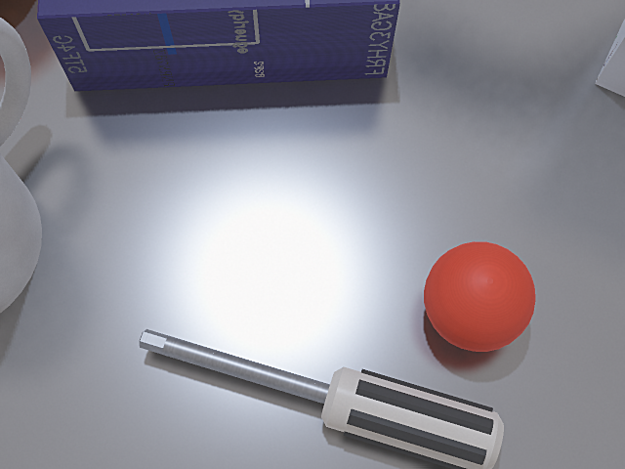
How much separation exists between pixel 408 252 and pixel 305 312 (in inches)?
2.00

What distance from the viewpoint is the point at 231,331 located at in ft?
1.150

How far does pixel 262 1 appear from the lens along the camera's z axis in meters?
0.334

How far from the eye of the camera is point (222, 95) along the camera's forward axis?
1.268 feet

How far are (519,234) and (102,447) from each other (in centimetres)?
19.2

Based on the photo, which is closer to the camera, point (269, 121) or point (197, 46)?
point (197, 46)

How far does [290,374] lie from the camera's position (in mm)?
329

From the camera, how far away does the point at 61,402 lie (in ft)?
1.117

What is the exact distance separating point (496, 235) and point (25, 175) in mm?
205

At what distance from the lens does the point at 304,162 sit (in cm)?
37.6

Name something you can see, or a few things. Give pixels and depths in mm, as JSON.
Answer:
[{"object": "screwdriver", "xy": [369, 406], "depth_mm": 317}]

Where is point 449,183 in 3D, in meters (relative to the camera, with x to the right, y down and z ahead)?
(0.060, -0.022, 0.373)

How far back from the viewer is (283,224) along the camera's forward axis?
0.366 m

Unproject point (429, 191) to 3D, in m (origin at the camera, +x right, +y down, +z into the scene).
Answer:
(0.051, -0.018, 0.372)

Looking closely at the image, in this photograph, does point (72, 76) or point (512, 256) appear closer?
point (512, 256)

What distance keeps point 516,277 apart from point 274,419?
10.9cm

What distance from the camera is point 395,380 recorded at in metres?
0.328
